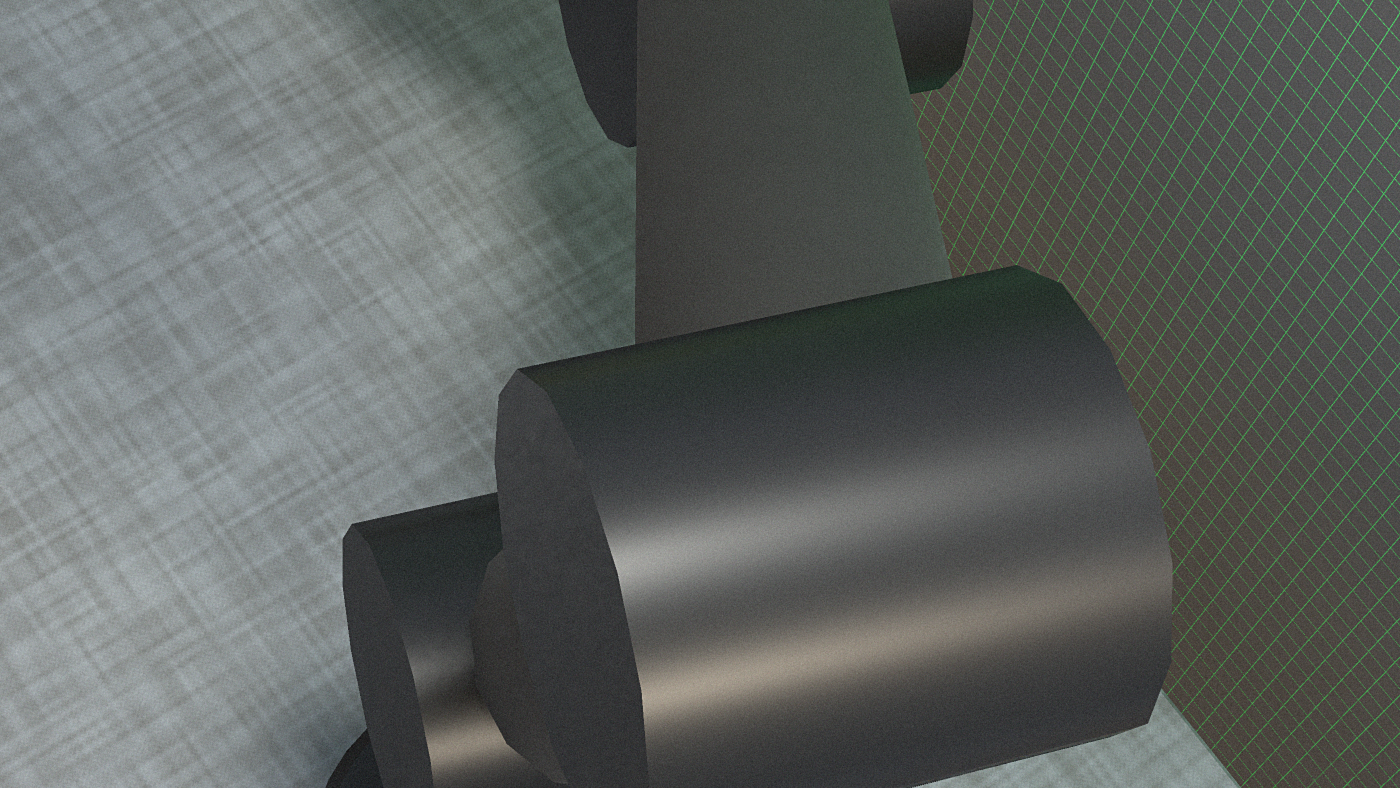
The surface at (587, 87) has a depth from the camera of 83.8 cm.
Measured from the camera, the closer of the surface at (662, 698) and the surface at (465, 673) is the surface at (662, 698).
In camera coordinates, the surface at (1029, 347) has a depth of 49.9 cm.
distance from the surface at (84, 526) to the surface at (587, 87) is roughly 20.4 cm
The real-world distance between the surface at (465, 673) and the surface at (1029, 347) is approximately 20.8 cm.
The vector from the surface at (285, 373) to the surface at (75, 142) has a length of 10.2 cm.
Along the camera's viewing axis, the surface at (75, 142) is 96.1 cm out.
